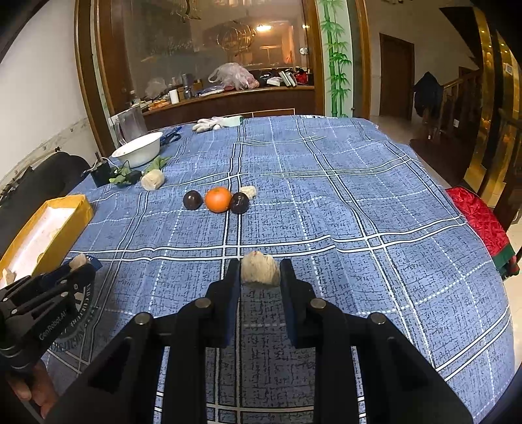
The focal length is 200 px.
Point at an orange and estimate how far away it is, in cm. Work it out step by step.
Pixel: (218, 198)
Edge pixels: (213, 211), (221, 187)
Size in the image = √((221 - 213)² + (211 - 187)²) = 25 px
True size ≈ 3.3 cm
Distance = focal length × true size / size in the image = 200 × 3.3 / 25 = 26.4 cm
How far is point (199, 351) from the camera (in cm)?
4.9
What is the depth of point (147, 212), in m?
0.28
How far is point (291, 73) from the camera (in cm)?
73.3
